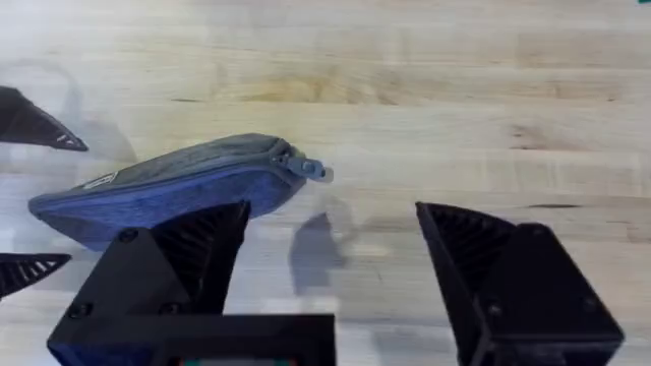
I'd like the distance from the camera to the bag @ (174, 188).
roughly 12.1 inches
The point at (255, 227) is how far from the camera?
roughly 15.3 inches
Please tell me the depth of the point at (12, 224) as seen from the camera.
roughly 15.9 inches
How far is the point at (493, 195) from me, looking through this camera?
roughly 15.1 inches
I need to know: is the point at (64, 259) nearer the camera than the point at (247, 303) is? (Y/N)
Y
I'd like the distance from the camera to the point at (293, 222).
roughly 15.3 inches
What's the range from the camera to the point at (98, 68)?
roughly 17.0 inches
